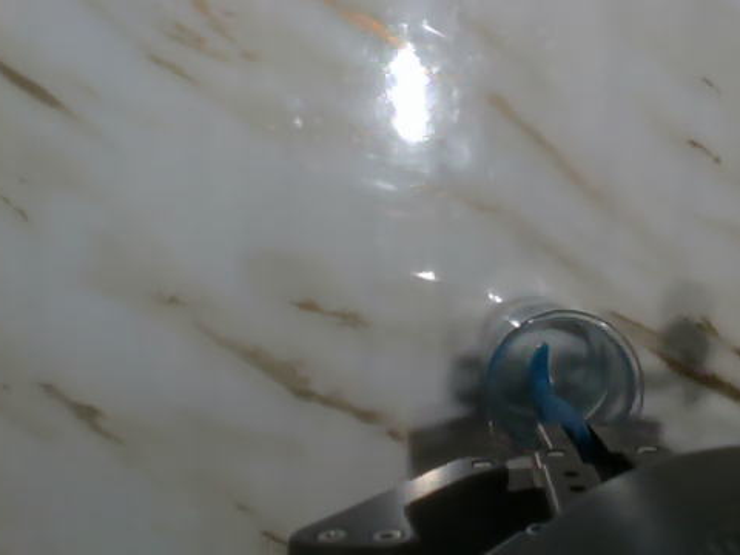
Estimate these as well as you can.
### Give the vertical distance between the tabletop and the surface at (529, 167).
roughly 0.0 cm

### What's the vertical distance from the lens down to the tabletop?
roughly 39.1 cm

